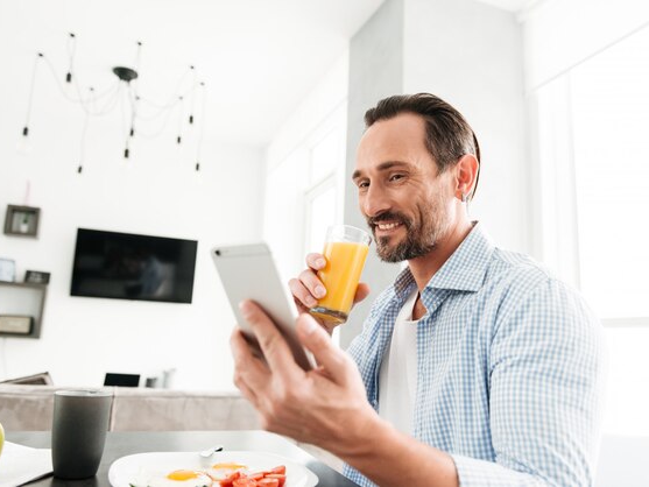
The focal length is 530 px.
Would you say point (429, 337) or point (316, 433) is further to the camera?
point (429, 337)

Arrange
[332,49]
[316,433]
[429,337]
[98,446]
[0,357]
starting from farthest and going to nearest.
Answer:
[0,357]
[332,49]
[429,337]
[98,446]
[316,433]

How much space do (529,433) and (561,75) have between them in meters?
2.47

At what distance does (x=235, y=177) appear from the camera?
582 cm

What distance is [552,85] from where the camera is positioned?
2884 millimetres

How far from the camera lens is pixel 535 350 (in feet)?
2.60

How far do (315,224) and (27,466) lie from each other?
4.20 metres

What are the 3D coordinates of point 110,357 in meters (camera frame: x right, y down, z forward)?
(-2.02, 1.07, 5.00)

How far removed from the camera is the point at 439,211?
1.25 metres

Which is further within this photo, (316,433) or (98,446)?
(98,446)

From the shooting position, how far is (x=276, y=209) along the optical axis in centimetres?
546

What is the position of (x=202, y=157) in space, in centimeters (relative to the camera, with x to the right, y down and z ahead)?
(-131, -91, 568)

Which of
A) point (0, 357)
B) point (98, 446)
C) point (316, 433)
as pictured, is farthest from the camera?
point (0, 357)

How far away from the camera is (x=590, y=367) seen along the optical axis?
2.56 ft

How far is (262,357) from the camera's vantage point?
2.29 ft

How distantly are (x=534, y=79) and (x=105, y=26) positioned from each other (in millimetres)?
2731

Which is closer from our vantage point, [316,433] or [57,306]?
[316,433]

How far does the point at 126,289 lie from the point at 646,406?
14.3 ft

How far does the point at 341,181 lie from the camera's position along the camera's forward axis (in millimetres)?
3913

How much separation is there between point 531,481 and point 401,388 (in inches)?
19.3

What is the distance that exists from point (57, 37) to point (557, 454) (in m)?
4.05

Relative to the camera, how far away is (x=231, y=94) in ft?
15.0

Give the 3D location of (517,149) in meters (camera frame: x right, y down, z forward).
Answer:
(1.07, -0.52, 2.97)
